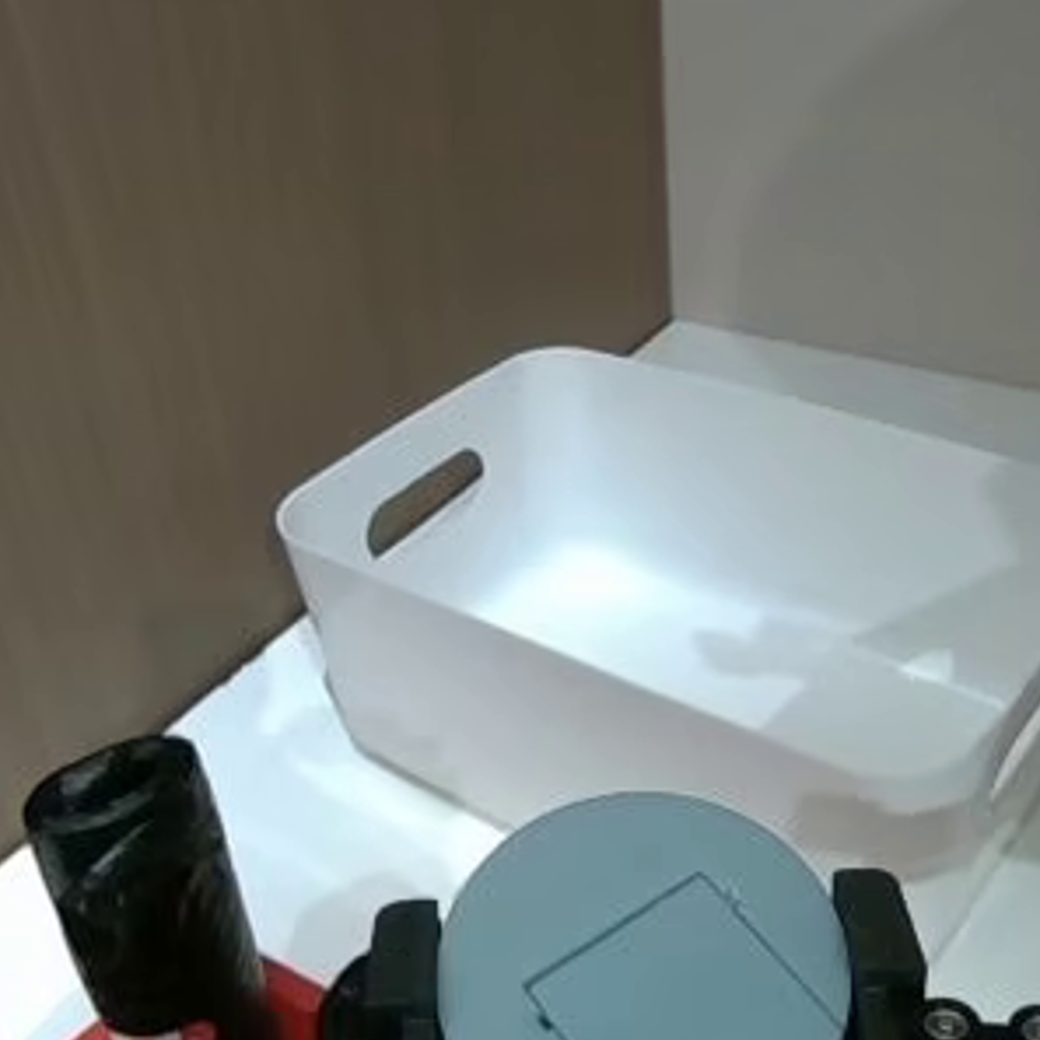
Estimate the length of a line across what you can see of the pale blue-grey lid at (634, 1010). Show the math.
Actual size ≈ 4.8 cm
Edge pixels: (443, 1023), (848, 996)
Size in pixels = √((848 - 443)² + (1023 - 996)²) = 406 px
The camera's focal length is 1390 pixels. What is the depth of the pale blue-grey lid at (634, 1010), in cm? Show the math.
Distance = focal length · actual size / size in pixels = 1390 · 4.8 / 406 = 16.4 cm
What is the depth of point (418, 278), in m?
0.72
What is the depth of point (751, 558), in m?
0.66
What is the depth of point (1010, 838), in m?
0.53
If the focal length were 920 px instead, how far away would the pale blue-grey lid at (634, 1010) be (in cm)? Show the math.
Distance = focal length · actual size / size in pixels = 920 · 4.8 / 406 = 10.9 cm
